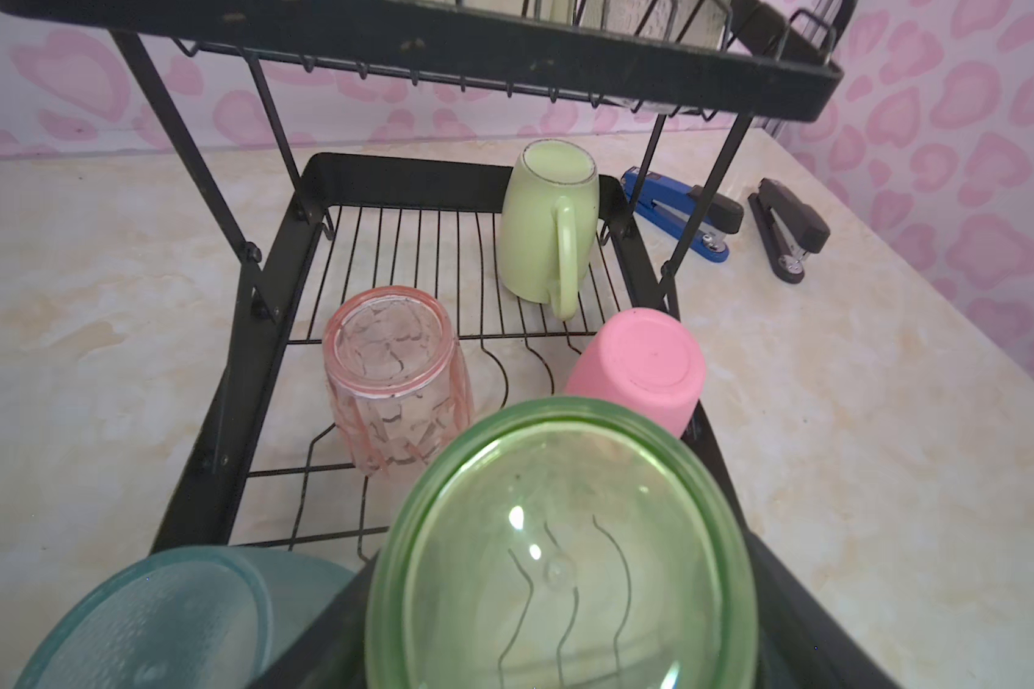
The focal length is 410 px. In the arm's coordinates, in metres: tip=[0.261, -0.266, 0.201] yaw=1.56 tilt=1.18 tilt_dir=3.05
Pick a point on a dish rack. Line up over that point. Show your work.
Dish rack: at (507, 52)
Going straight down, the gripper lands at: (497, 644)
Offset right in the picture: about -0.030 m, after correcting for the viewing angle (in raw pixels, the point is right of the landing spot)
Offset up in the picture: about 0.122 m
Picture right, in the arm's axes = (cos(yaw), sin(yaw)) = (cos(1.56), sin(1.56)) = (0.011, 1.000)
Picture up, in the arm's axes = (-sin(yaw), cos(yaw)) = (-1.000, 0.011)
Move = offset right * picture right + offset up * picture up = -0.030 * (0.011, 1.000) + 0.122 * (-1.000, 0.011) = (-0.122, -0.029) m
New position = tip + move = (0.261, -0.266) + (-0.122, -0.029) = (0.139, -0.295) m
Length of the move = sqrt((-0.122)^2 + (-0.029)^2) = 0.125 m
Lined up before the move (within 0.02 m)? 0.125 >= 0.02, so no
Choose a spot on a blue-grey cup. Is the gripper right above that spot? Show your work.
Blue-grey cup: at (159, 616)
Going straight down, the gripper lands at: (497, 644)
Offset right in the picture: about -0.107 m
Offset up in the picture: about -0.005 m, after correcting for the viewing angle (in raw pixels, the point is above the landing spot)
Picture right, in the arm's axes = (cos(yaw), sin(yaw)) = (cos(1.56), sin(1.56)) = (0.011, 1.000)
Picture up, in the arm's axes = (-sin(yaw), cos(yaw)) = (-1.000, 0.011)
Move = offset right * picture right + offset up * picture up = -0.107 * (0.011, 1.000) + (-0.005) * (-1.000, 0.011) = (0.004, -0.107) m
New position = tip + move = (0.261, -0.266) + (0.004, -0.107) = (0.265, -0.373) m
Length of the move = sqrt(0.004^2 + (-0.107)^2) = 0.107 m
Lined up (within 0.02 m)? 0.107 >= 0.02, so no
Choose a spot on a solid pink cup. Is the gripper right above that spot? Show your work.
Solid pink cup: at (633, 363)
Going straight down, the gripper lands at: (497, 644)
Offset right in the picture: about 0.047 m
Offset up in the picture: about 0.099 m
Picture right, in the arm's axes = (cos(yaw), sin(yaw)) = (cos(1.56), sin(1.56)) = (0.011, 1.000)
Picture up, in the arm's axes = (-sin(yaw), cos(yaw)) = (-1.000, 0.011)
Move = offset right * picture right + offset up * picture up = 0.047 * (0.011, 1.000) + 0.099 * (-1.000, 0.011) = (-0.098, 0.048) m
New position = tip + move = (0.261, -0.266) + (-0.098, 0.048) = (0.163, -0.218) m
Length of the move = sqrt((-0.098)^2 + 0.048^2) = 0.109 m
Lined up (within 0.02 m)? 0.109 >= 0.02, so no
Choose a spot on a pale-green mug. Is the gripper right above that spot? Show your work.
Pale-green mug: at (548, 229)
Going straight down, the gripper lands at: (497, 644)
Offset right in the picture: about 0.004 m
Offset up in the picture: about 0.222 m
Picture right, in the arm's axes = (cos(yaw), sin(yaw)) = (cos(1.56), sin(1.56)) = (0.011, 1.000)
Picture up, in the arm's axes = (-sin(yaw), cos(yaw)) = (-1.000, 0.011)
Move = offset right * picture right + offset up * picture up = 0.004 * (0.011, 1.000) + 0.222 * (-1.000, 0.011) = (-0.222, 0.006) m
New position = tip + move = (0.261, -0.266) + (-0.222, 0.006) = (0.039, -0.260) m
Length of the move = sqrt((-0.222)^2 + 0.006^2) = 0.222 m
Lined up (within 0.02 m)? 0.222 >= 0.02, so no
